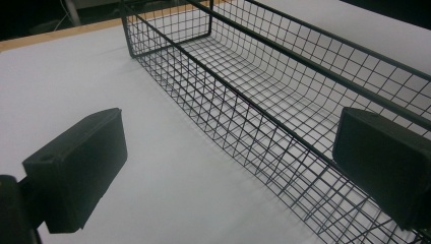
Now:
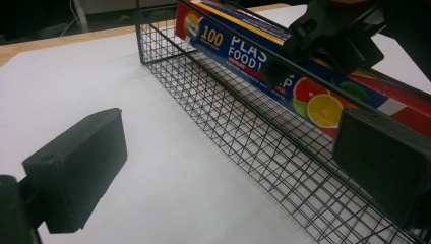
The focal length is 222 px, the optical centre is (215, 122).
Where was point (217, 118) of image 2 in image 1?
[209, 111]
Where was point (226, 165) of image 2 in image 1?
[221, 159]
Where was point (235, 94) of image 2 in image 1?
[227, 85]
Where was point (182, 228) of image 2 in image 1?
[176, 227]
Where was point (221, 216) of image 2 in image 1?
[216, 212]
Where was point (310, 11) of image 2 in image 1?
moved
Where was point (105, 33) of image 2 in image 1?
[92, 26]
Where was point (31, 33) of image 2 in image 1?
[22, 30]
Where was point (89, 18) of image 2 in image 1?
[81, 13]
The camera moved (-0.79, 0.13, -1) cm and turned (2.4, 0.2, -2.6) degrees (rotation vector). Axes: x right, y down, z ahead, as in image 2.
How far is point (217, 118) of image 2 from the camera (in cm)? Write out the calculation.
In image 1: (209, 111)
Lens distortion: small
Corrected for the turn = (209, 111) rotated by (-2.4, -0.2, 2.6) degrees = (209, 120)
Disparity in x = 209 - 217 = -8 px, too small to triangulate
Depth by eye ≈ 26.6 cm
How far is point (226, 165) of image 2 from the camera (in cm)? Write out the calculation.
In image 1: (221, 159)
Lens distortion: small
Corrected for the turn = (221, 159) rotated by (-2.4, -0.2, 2.6) degrees = (218, 169)
Disparity in x = 218 - 226 = -8 px, too small to triangulate
Depth by eye ≈ 21.8 cm
